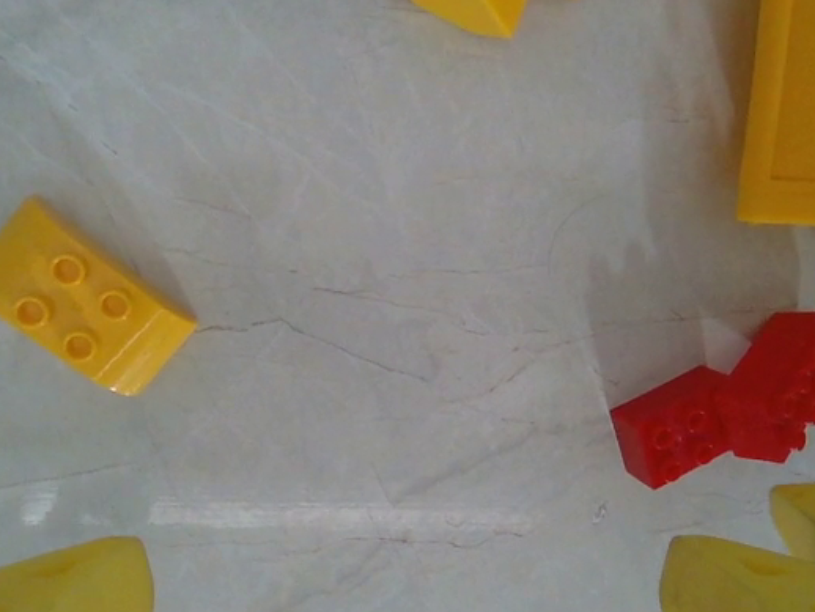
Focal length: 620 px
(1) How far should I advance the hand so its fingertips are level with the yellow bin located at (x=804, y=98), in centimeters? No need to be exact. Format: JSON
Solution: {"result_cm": 16}
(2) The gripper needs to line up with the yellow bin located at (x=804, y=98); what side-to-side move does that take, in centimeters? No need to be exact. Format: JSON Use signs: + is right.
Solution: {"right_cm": 14}
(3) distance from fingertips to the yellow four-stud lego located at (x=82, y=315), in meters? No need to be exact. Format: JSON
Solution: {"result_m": 0.14}
